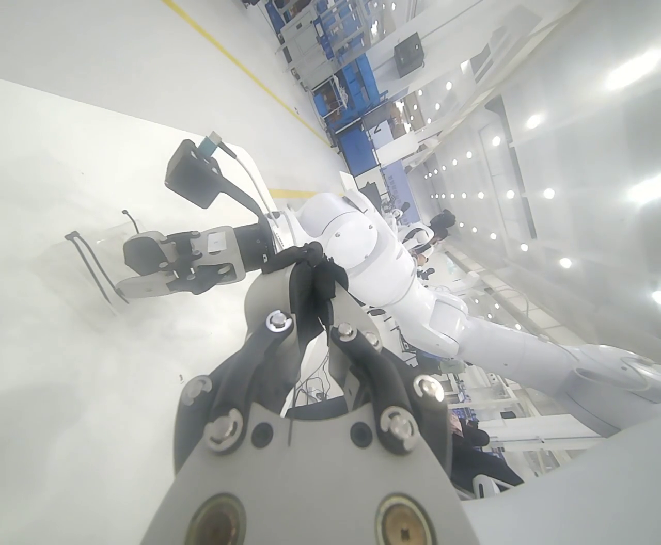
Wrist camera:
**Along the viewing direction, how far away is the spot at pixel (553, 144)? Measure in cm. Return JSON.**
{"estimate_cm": 389.5}

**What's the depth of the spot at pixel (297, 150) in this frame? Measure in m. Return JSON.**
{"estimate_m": 3.485}

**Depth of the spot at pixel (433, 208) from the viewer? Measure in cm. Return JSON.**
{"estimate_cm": 655.5}

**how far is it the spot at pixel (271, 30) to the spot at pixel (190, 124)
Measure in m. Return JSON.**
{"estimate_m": 4.327}

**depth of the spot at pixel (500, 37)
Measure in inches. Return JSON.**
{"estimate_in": 155.4}

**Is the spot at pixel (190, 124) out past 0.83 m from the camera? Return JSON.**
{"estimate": true}

